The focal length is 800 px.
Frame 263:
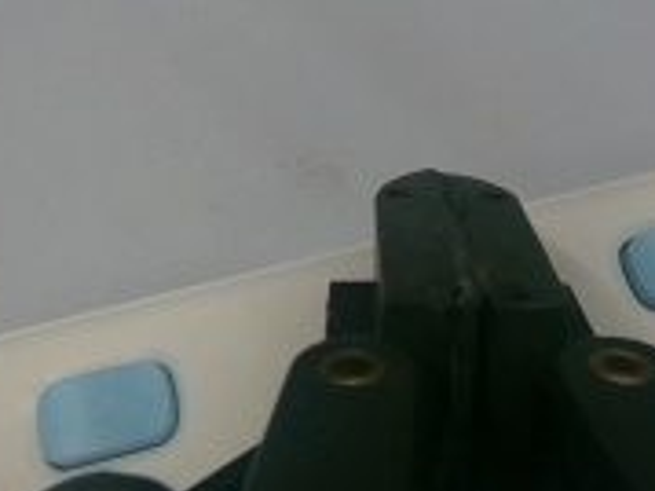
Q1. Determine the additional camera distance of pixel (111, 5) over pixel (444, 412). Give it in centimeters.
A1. 9.6 centimeters

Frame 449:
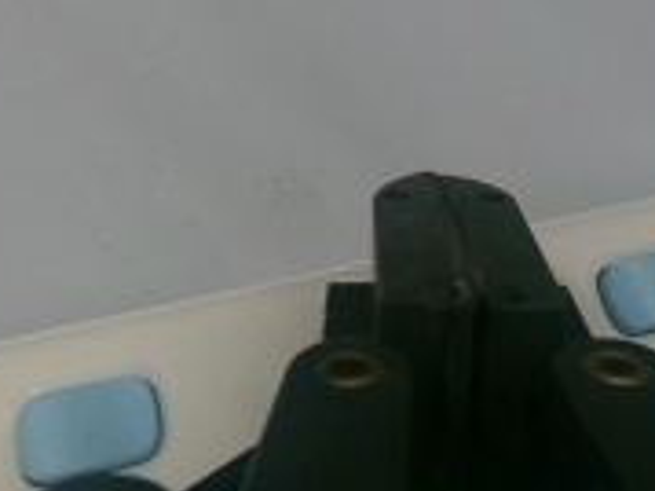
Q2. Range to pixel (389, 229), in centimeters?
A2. 8.8 centimeters

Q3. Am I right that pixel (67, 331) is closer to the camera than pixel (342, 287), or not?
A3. No

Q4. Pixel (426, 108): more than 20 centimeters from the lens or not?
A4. No

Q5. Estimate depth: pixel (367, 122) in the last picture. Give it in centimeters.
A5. 16.4 centimeters

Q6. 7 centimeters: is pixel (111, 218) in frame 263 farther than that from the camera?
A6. Yes

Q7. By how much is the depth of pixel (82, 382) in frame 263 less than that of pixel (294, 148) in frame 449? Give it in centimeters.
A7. 5.1 centimeters

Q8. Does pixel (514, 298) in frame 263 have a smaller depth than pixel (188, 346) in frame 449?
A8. Yes

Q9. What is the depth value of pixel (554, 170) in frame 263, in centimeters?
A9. 15.2 centimeters

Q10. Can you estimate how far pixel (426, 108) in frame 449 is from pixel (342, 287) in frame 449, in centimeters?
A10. 8.3 centimeters

